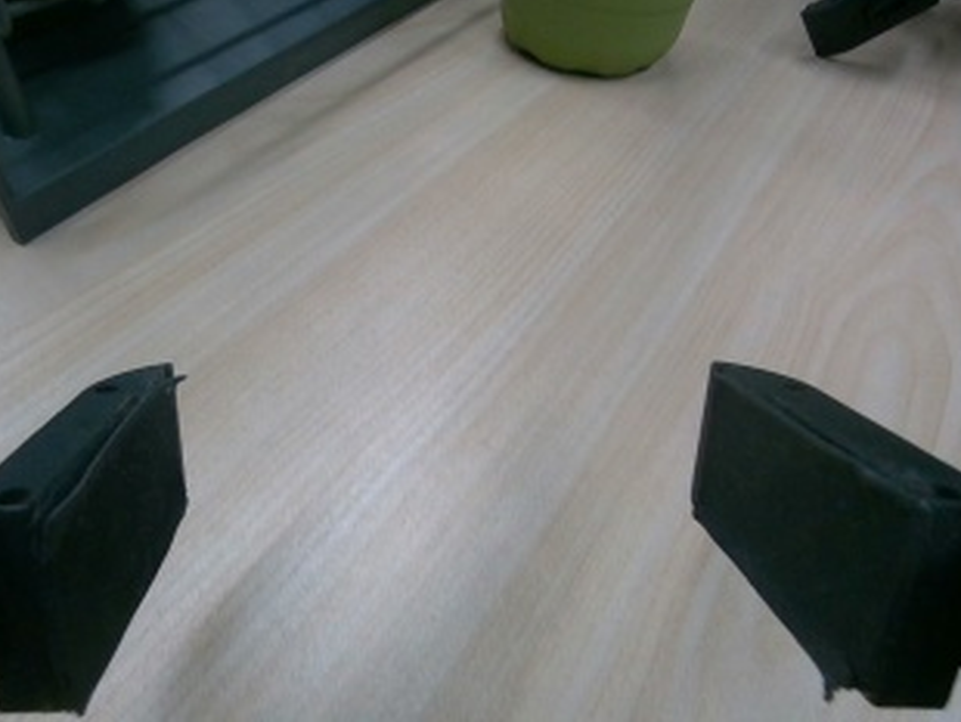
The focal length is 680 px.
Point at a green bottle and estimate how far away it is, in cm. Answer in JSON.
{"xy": [593, 26], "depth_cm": 23.4}
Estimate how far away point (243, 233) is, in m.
0.18
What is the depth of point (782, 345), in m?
0.17
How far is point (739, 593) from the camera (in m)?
0.13
